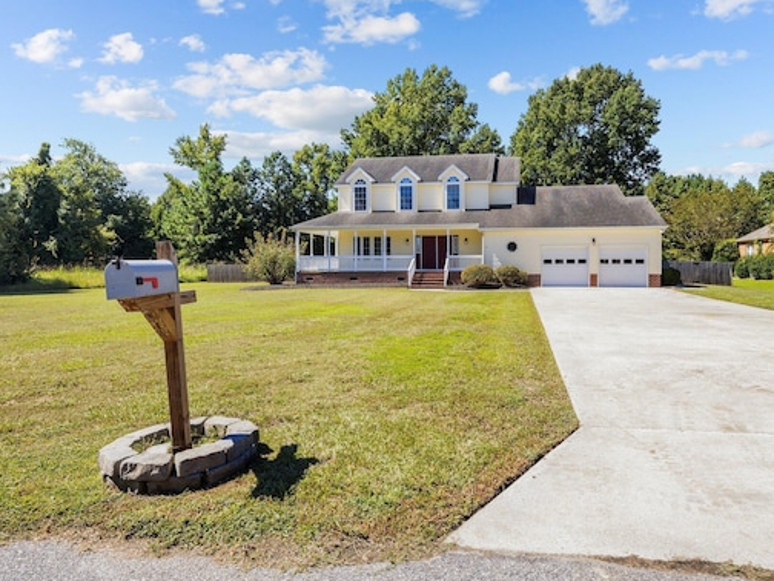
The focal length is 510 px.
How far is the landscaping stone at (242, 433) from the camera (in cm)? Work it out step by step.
Opposite edges: (226, 430), (259, 437)
Physical span ≈ 25.0 cm
Span in pixels = √((259 - 226)² + (437 - 430)²) = 34 px
Depth = focal length × physical span / span in pixels = 510 × 25.0 / 34 = 375.0 cm
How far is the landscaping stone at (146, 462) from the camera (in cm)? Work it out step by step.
Opposite edges: (119, 467), (172, 467)
Physical span ≈ 32.6 cm
Span in pixels = 172 - 119 = 53 px
Depth = focal length × physical span / span in pixels = 510 × 32.6 / 53 = 313.7 cm
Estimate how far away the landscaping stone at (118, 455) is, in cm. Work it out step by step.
Opposite edges: (134, 440), (100, 474)
Physical span ≈ 30.9 cm
Span in pixels = √((134 - 100)² + (474 - 440)²) = 48 px
Depth = focal length × physical span / span in pixels = 510 × 30.9 / 48 = 328.3 cm
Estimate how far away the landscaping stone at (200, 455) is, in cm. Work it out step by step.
Opposite edges: (174, 462), (232, 446)
Physical span ≈ 38.7 cm
Span in pixels = √((232 - 174)² + (462 - 446)²) = 60 px
Depth = focal length × physical span / span in pixels = 510 × 38.7 / 60 = 328.9 cm
